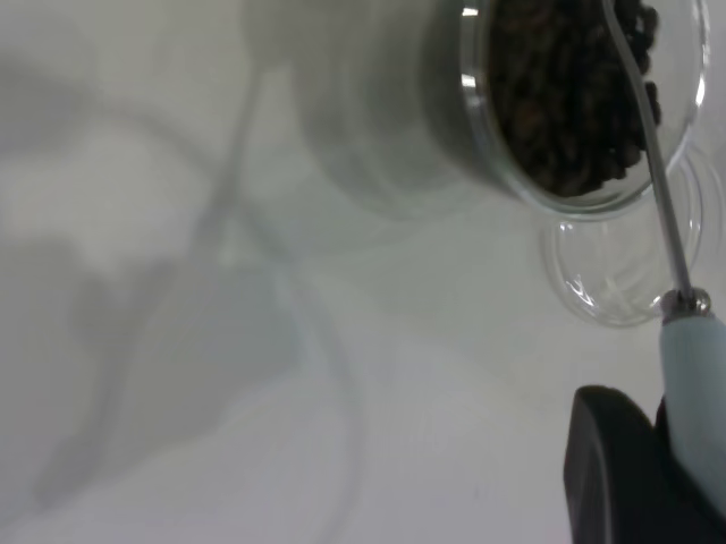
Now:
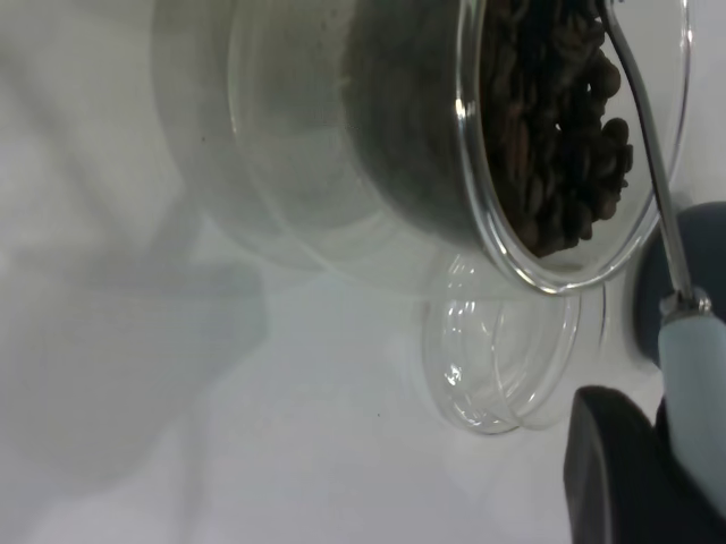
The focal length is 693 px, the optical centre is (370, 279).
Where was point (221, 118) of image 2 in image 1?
[351, 106]
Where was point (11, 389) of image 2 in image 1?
[240, 305]
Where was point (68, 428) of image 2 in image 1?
[278, 331]
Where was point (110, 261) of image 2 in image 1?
[289, 217]
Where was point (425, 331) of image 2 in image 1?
[544, 249]
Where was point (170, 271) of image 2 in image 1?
[329, 220]
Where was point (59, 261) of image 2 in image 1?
[258, 220]
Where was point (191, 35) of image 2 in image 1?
[322, 52]
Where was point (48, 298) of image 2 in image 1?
[254, 245]
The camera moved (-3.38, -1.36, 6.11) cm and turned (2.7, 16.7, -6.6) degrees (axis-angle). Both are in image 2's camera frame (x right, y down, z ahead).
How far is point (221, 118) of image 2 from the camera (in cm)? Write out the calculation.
Match in image 1: (351, 106)
Lens distortion: small
With the camera's turn undone = (351, 106) rotated by (-2.7, -16.7, 6.6) degrees = (163, 120)
Parallax in x = 163 − 221 = -58 px
Pixels from centre = 163 − 370 = -207 px
Depth = (focal length × move right − pixels from centre × move ahead) ÷ parallax = (693 × (-3.38) − (-207) × 6.11) ÷ (-58) = (-2342.34 − (-1264.77)) ÷ (-58) = -1077.57 ÷ (-58) = 18.6 cm
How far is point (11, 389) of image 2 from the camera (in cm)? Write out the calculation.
Match in image 1: (240, 305)
Lens distortion: small
With the camera's turn undone = (240, 305) rotated by (-2.7, -16.7, 6.6) degrees = (7, 313)
Parallax in y = 313 − 389 = -76 px
Pixels from centre = 313 − 279 = 34 px
Depth = (focal length × move down − pixels from centre × move ahead) ÷ parallax = (693 × (-1.36) − 34 × 6.11) ÷ (-76) = (-942.48 − 207.74) ÷ (-76) = -1150.22 ÷ (-76) = 15.1 cm
